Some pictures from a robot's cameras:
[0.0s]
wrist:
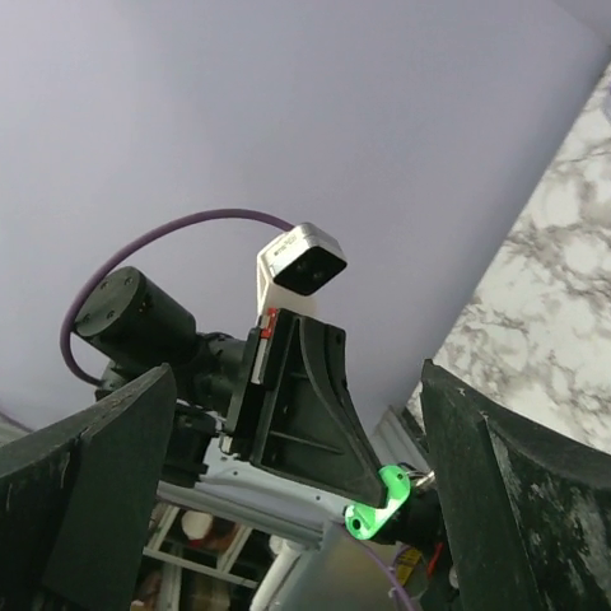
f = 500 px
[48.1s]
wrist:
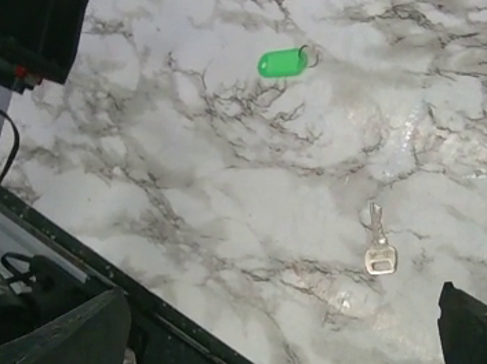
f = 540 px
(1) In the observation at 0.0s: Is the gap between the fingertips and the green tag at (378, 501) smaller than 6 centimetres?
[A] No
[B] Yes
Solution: A
